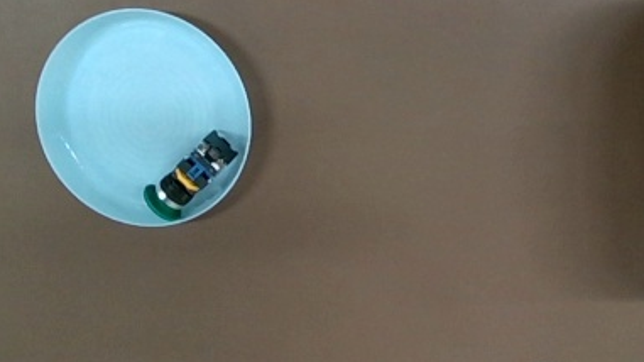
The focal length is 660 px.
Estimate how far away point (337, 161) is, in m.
0.56
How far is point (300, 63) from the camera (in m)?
0.55
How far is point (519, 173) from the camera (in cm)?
55.1
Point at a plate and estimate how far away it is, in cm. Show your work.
Position in the image: (136, 83)
Edges: (143, 9), (143, 225)
Apparent span = 225 − 9 = 216 px
Physical span ≈ 18.4 cm
Depth = focal length × physical span ÷ apparent span = 660 × 18.4 ÷ 216 = 56.2 cm
